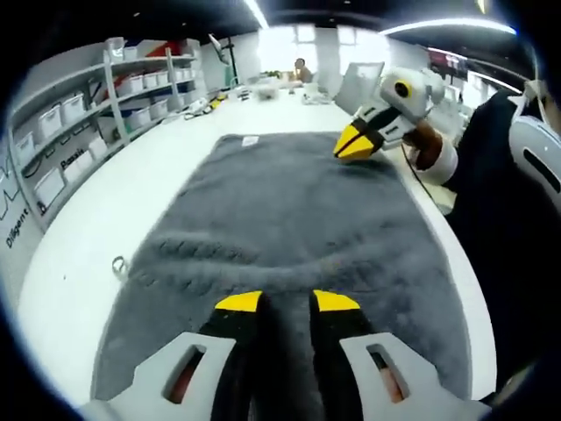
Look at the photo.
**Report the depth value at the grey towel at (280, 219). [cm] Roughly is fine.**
19 cm

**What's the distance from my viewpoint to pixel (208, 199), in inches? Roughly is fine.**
9 in

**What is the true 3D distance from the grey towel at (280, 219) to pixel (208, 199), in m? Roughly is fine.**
0.11 m

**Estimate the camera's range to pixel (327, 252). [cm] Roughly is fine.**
16 cm

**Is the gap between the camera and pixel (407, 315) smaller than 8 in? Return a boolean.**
true

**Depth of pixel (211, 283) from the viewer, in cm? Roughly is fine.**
14 cm

